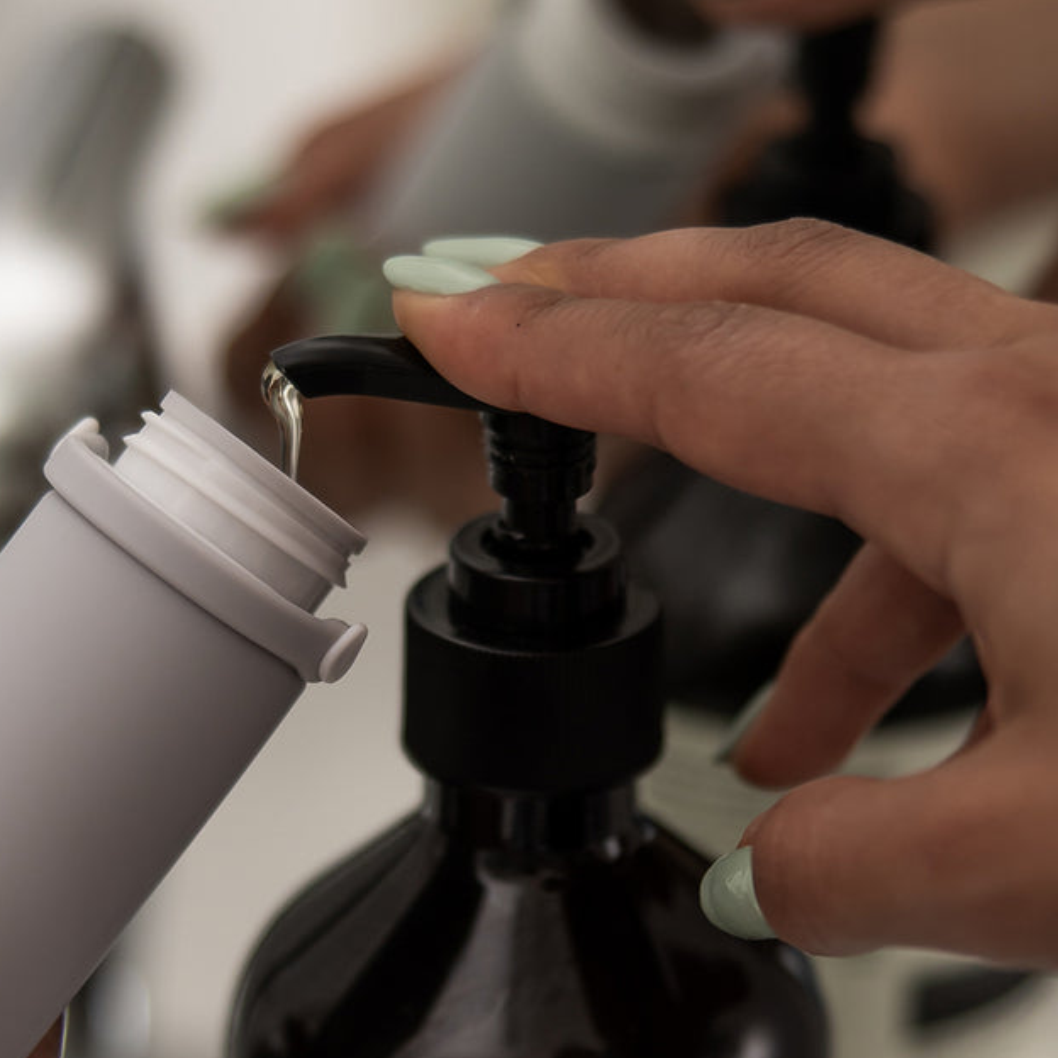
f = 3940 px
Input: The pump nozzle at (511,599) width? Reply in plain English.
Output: That'd be about 1.2 in.
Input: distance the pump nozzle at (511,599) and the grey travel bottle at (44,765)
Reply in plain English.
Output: Around 2.7 in, point to point.
